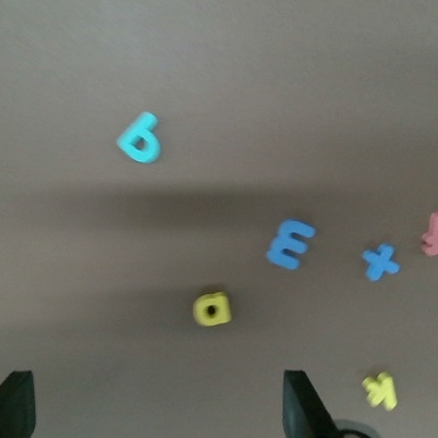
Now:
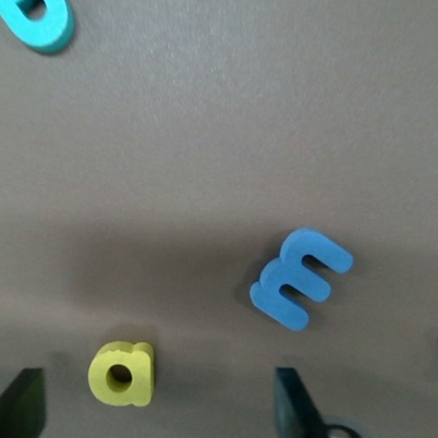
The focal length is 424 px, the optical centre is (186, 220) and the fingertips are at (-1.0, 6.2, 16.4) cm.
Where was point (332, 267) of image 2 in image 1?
[306, 235]
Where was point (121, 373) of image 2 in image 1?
[212, 308]
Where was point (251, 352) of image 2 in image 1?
[273, 284]
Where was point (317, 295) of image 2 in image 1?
[301, 250]
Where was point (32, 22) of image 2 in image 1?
[139, 151]
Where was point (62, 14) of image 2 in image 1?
[155, 145]
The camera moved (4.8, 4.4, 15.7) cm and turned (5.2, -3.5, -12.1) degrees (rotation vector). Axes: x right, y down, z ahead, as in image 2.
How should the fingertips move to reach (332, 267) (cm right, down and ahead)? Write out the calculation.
Same point in image 1: (306, 235)
Lens distortion: small
Corrected for the turn = (306, 235) rotated by (-5.2, 3.5, 12.1) degrees = (326, 303)
Shift in y = 303 - 267 = 36 px
Pixels from centre = 303 - 220 = 83 px
Depth = (focal length * move down - pixels from centre * move ahead) / shift = (424 * 4.4 - 83 * 15.7) / 36 = (1865.6 - 1303.1) / 36 = 562.5 / 36 = 15.6 cm
Right of the camera = (x - centre x) * depth / focal length = (332 - 186) * 15.6 / 424 = 5.4 cm
Down from the camera = (y - centre y) * depth / focal length = (267 - 220) * 15.6 / 424 = 1.7 cm
From the fingertips = (right, down, depth) - fingertips = (5.4, 1.7, 15.6) - (-1.0, 6.2, 16.4) = (6.4, -4.5, -0.8) cm
If I closed now, would that point be between the fingertips? no
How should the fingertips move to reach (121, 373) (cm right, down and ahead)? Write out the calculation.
Same point in image 1: (212, 308)
Lens distortion: small
Corrected for the turn = (212, 308) rotated by (-5.2, 3.5, 12.1) degrees = (215, 356)
Shift in x = 215 - 121 = 94 px
Pixels from centre = 215 - 186 = 29 px
Depth = (focal length * move right - pixels from centre * move ahead) / shift = (424 * 4.8 - 29 * 15.7) / 94 = (2035.2 - 455.3) / 94 = 1579.9 / 94 = 16.8 cm
Right of the camera = (x - centre x) * depth / focal length = (121 - 186) * 16.8 / 424 = -2.6 cm
Down from the camera = (y - centre y) * depth / focal length = (373 - 220) * 16.8 / 424 = 6.1 cm
From the fingertips = (right, down, depth) - fingertips = (-2.6, 6.1, 16.8) - (-1.0, 6.2, 16.4) = (-1.6, -0.1, 0.4) cm
If I closed now, would that point be between the fingertips? yes
